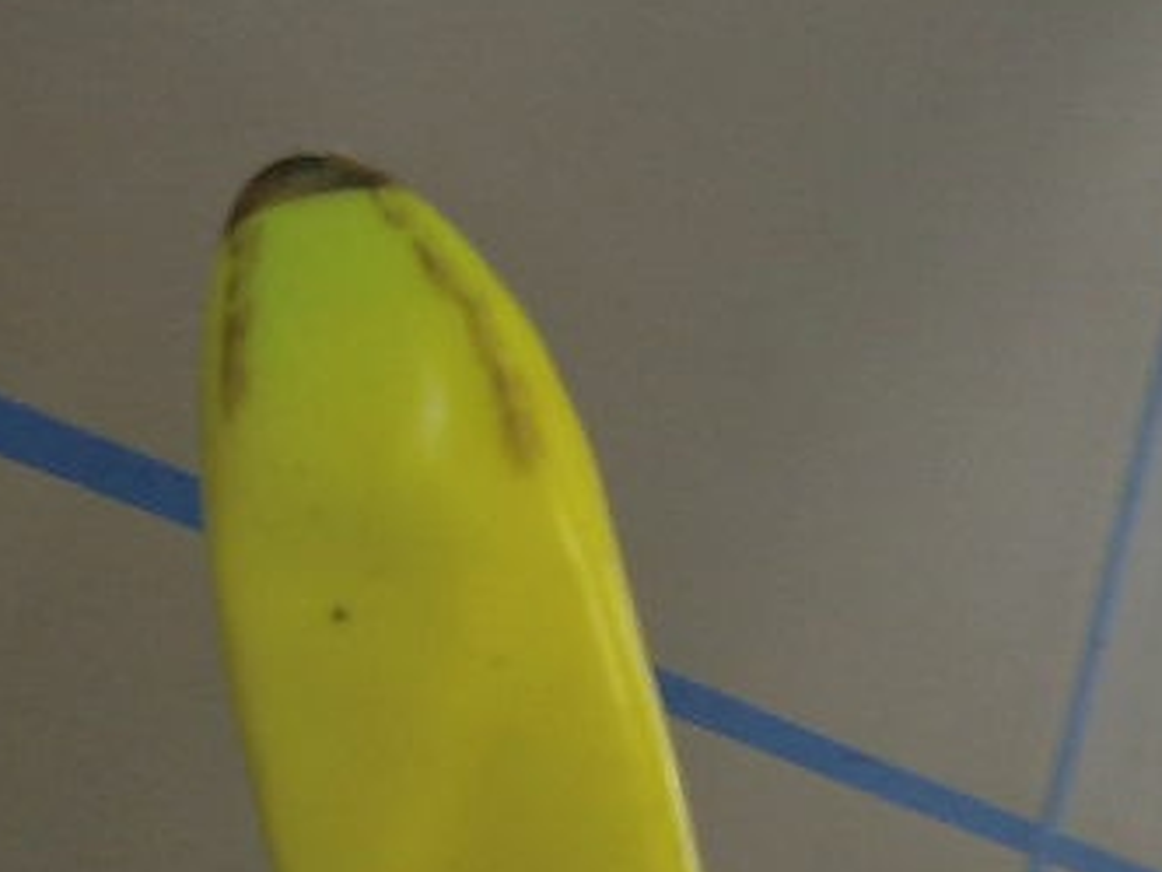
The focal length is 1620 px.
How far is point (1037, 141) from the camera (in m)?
0.492
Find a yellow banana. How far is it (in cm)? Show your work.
Location: (456, 737)
Edges: (248, 752), (650, 675)
Apparent size = sqrt((650 - 248)^2 + (752 - 675)^2) = 409 px
Actual size: about 3.3 cm
Distance = focal length * actual size / apparent size = 1620 * 3.3 / 409 = 13.1 cm
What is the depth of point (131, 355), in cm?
31.4
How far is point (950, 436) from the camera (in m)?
0.481
